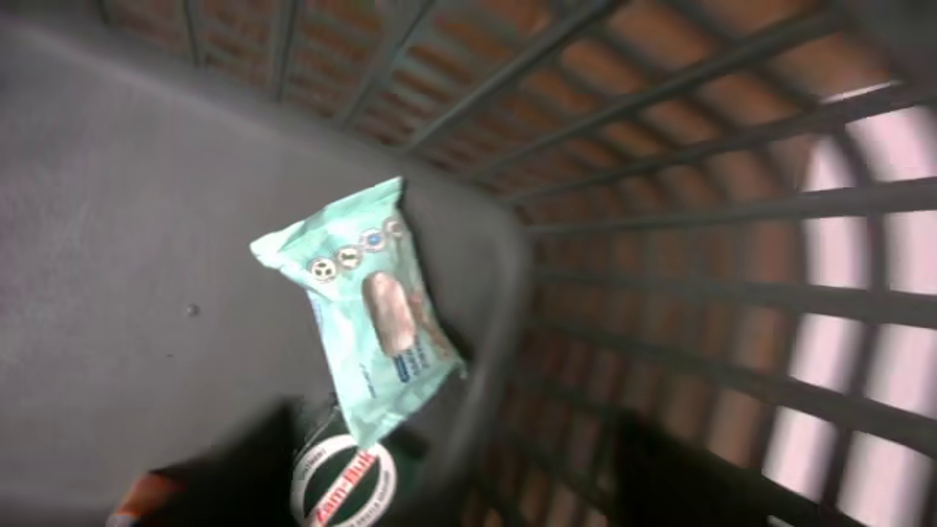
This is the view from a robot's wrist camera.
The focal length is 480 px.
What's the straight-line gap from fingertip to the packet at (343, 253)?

approximately 18.3 cm

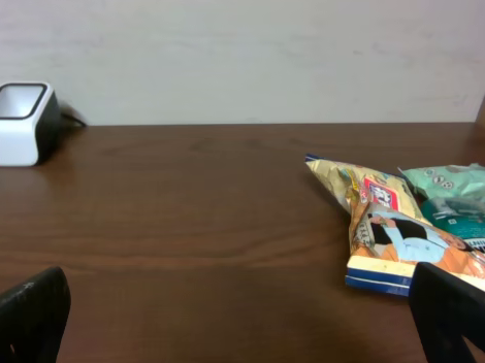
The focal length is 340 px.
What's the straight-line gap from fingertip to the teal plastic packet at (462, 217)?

approximately 33.8 cm

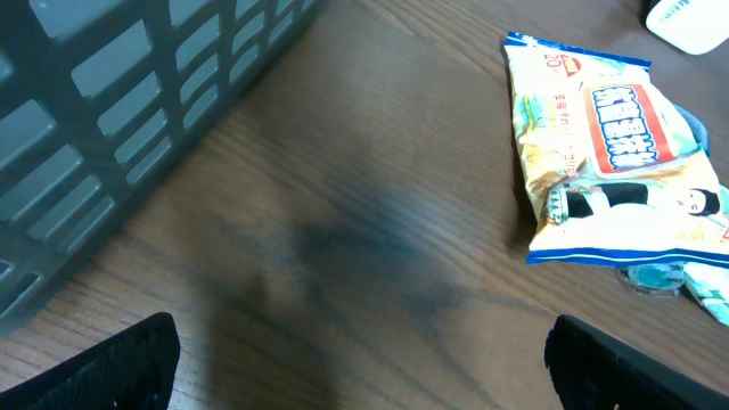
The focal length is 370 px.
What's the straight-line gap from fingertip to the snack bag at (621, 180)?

approximately 21.2 cm

